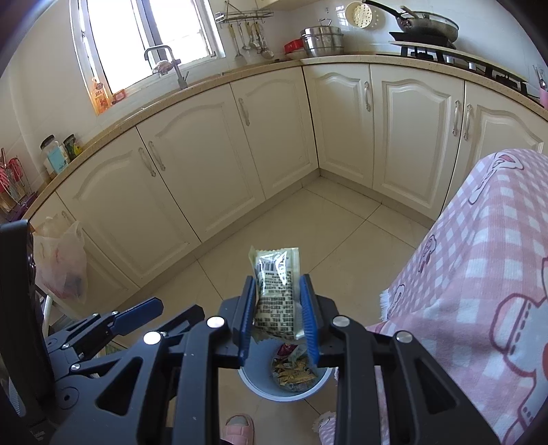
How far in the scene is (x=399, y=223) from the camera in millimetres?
948

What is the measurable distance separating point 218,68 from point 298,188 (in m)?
1.018

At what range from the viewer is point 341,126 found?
3.154ft

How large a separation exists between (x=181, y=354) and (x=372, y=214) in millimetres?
1124

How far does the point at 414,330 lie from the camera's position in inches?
3.84

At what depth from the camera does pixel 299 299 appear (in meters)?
0.118

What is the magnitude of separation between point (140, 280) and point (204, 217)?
482 mm

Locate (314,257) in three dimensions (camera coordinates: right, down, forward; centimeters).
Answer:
(17.4, 13.0, 93.6)

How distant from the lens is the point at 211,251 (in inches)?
43.33

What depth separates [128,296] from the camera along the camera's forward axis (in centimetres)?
88.5

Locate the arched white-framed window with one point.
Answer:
[150, 42]

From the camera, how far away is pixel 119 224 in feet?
2.360

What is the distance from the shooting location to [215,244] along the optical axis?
1.107 metres

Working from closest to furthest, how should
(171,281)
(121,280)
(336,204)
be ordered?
(121,280), (171,281), (336,204)

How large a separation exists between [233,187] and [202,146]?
0.264m

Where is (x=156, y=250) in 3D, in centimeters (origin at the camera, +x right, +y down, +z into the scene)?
(-57.4, 10.0, 89.4)

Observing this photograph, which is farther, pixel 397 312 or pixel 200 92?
pixel 200 92

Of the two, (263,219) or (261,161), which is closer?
(261,161)
